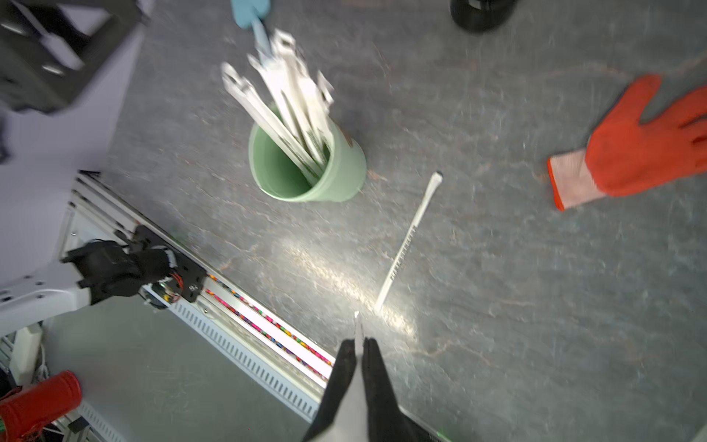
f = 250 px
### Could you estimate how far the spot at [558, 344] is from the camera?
Approximately 35.2 cm.

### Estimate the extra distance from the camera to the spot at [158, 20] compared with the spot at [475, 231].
by 13.3 cm

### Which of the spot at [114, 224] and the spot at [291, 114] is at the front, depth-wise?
I'd say the spot at [291, 114].

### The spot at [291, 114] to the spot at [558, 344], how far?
That's roughly 45.6 cm.

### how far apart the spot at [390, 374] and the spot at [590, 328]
That's roughly 29.4 cm.

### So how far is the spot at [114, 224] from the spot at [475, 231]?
Approximately 74.7 cm.

